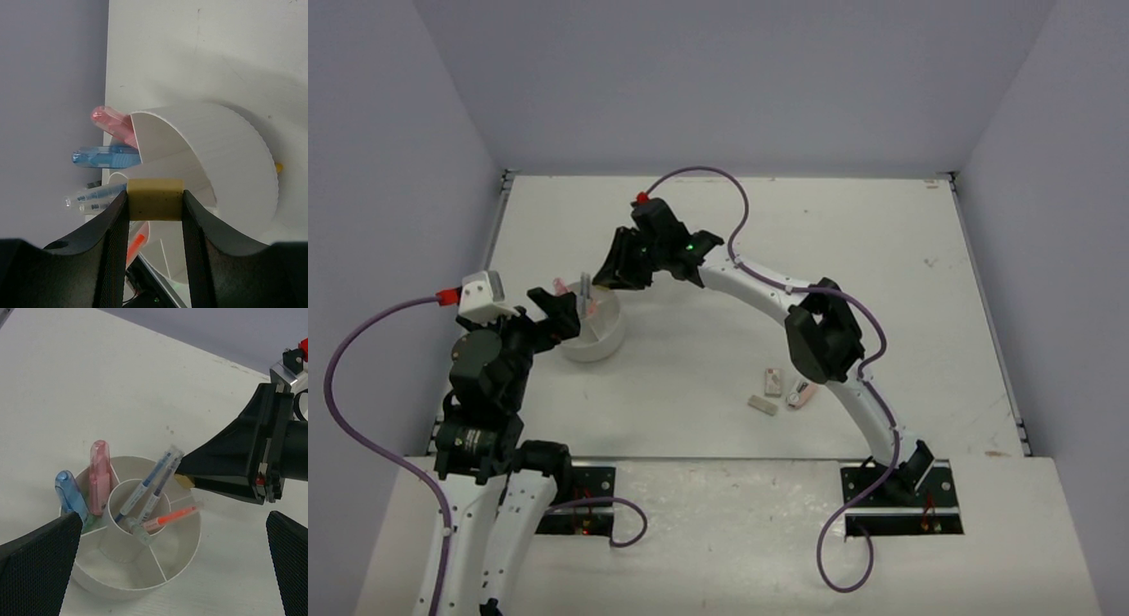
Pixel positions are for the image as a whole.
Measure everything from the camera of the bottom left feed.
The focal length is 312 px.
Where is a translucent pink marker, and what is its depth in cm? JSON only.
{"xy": [98, 478], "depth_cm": 32.8}
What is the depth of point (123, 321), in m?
0.607
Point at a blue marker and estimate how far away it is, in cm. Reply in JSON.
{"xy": [68, 492], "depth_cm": 29.0}
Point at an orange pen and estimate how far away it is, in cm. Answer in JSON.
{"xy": [170, 519], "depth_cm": 29.4}
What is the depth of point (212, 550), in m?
0.438
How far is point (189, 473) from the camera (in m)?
0.306
